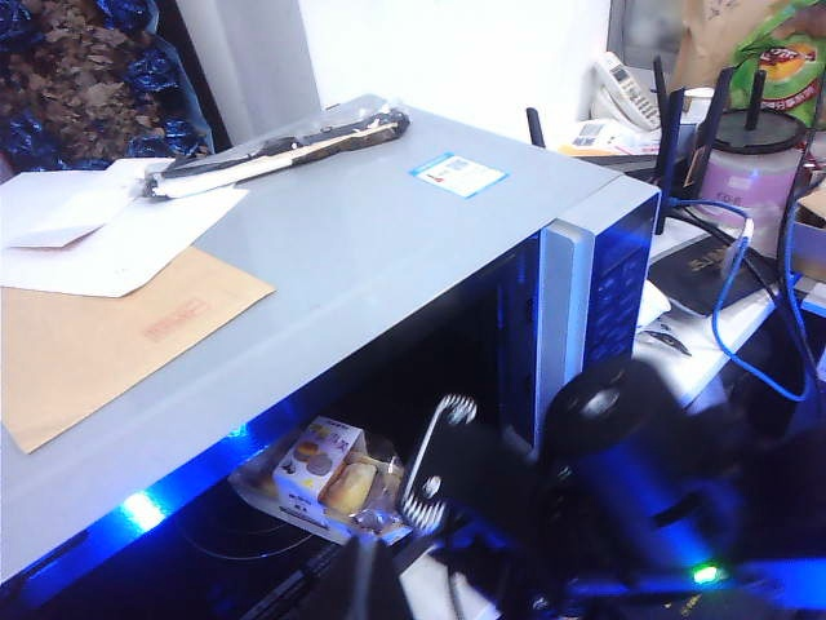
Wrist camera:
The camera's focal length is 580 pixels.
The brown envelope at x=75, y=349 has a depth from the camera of 31.5cm.
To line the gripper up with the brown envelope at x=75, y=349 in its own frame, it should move 17.9cm left and 9.1cm down.
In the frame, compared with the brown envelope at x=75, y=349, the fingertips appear lower.
